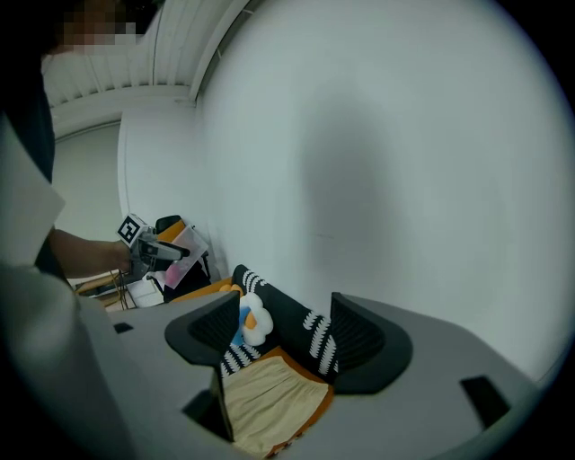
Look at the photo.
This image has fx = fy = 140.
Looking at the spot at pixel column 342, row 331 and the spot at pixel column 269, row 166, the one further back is the spot at pixel column 269, row 166.
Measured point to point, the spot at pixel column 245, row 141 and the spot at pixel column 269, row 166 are twenty-nine centimetres apart.
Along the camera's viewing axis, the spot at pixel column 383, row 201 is twenty-seven centimetres out.
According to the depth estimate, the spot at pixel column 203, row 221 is one hundred sixty-three centimetres from the camera.
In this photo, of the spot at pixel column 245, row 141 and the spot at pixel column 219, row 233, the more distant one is the spot at pixel column 219, row 233.
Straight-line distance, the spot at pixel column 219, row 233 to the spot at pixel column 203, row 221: forty centimetres.
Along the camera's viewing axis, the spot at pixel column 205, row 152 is one hundred thirty-five centimetres out.
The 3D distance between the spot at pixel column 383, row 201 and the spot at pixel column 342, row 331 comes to thirty centimetres.
